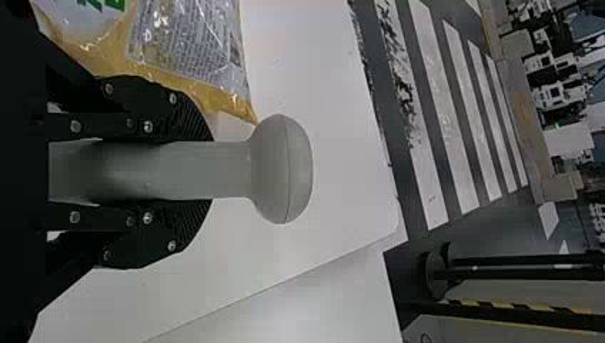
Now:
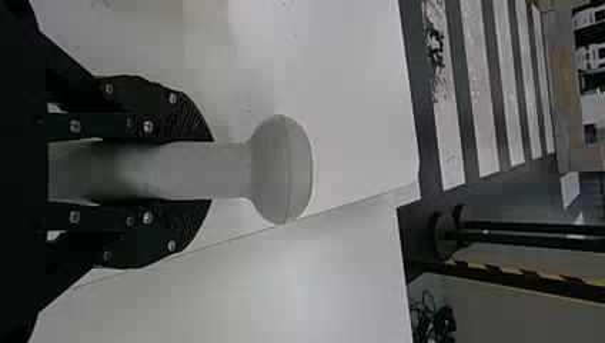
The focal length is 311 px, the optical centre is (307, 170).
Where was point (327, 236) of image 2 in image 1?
[325, 288]
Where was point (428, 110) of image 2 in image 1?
[405, 156]
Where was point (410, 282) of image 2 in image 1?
[406, 326]
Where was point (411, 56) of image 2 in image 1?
[384, 108]
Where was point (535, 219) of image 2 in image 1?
[521, 251]
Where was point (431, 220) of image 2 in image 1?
[420, 260]
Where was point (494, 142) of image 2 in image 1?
[470, 179]
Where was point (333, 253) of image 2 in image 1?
[331, 303]
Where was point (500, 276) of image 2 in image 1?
[493, 312]
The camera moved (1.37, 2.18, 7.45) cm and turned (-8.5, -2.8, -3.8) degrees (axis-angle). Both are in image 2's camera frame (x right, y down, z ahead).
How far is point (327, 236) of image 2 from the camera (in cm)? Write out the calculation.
In image 1: (325, 288)
Lens distortion: small
Without the rotation = (325, 288) rotated by (8.5, 2.8, 3.8) degrees = (333, 239)
Disparity in x = 333 - 327 = 6 px, too small to triangulate
Estimated depth ≈ 38.2 cm
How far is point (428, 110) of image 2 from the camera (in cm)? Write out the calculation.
In image 1: (405, 156)
Lens distortion: small
Without the rotation = (405, 156) rotated by (8.5, 2.8, 3.8) degrees = (426, 116)
Disparity in y = 116 - 110 = 6 px, too small to triangulate
Estimated depth ≈ 211.4 cm
